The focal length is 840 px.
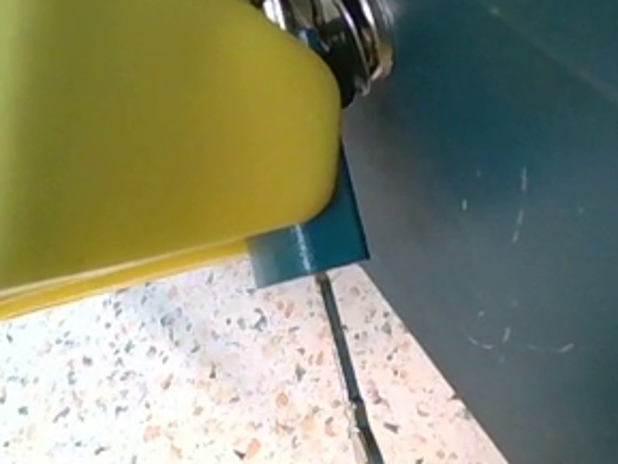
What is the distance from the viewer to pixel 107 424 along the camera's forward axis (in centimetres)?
19.9

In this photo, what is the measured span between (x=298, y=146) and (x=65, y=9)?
0.081 ft

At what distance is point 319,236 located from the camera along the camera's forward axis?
82 millimetres

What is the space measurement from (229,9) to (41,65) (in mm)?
18

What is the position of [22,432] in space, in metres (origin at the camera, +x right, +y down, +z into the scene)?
(-0.069, 0.049, 0.211)

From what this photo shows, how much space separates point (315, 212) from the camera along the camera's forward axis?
0.081m

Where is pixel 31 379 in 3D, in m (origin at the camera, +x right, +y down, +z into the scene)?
(-0.070, 0.037, 0.219)

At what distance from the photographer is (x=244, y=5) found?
7.3 cm

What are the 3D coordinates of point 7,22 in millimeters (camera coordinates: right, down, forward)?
(-20, -14, 58)

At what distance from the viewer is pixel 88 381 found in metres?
0.208

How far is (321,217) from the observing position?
82mm

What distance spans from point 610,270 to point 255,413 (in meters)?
0.130

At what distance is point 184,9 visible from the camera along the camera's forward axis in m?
0.068

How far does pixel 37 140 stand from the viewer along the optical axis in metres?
0.059

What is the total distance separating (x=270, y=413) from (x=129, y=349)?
0.047m

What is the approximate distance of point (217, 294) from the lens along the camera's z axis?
0.202 metres
